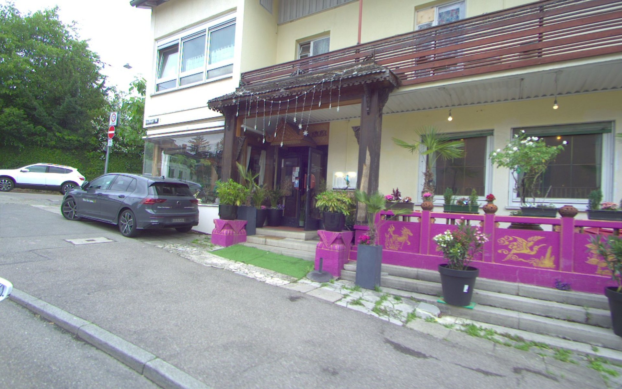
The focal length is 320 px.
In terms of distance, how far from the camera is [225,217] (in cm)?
772

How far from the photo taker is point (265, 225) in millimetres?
9648

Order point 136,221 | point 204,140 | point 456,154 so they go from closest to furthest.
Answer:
point 456,154 → point 136,221 → point 204,140

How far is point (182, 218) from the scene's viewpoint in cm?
799

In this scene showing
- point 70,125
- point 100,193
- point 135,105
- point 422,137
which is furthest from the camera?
point 70,125

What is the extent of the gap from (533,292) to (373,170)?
3.21 metres

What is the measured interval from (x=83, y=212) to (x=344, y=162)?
698cm

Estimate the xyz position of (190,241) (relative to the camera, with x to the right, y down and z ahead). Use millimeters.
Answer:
(-3049, 923, 8034)

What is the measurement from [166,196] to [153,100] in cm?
510

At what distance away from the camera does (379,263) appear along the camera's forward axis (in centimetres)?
552

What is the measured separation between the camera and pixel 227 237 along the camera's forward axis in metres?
7.61

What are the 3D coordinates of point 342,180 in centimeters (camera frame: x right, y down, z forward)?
(80, -59, 863)

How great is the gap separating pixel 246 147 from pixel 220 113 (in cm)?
115

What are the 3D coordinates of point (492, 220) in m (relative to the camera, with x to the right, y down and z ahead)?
(2.96, 0.28, 5.27)

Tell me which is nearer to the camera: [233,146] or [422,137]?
[422,137]

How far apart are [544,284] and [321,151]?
230 inches

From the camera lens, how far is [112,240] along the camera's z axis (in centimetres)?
702

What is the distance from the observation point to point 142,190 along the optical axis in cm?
757

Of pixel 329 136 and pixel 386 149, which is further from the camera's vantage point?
pixel 329 136

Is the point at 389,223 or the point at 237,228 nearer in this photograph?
the point at 389,223

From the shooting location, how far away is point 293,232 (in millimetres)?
7978

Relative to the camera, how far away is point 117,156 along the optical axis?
21.3 meters

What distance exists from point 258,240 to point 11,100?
20.3m
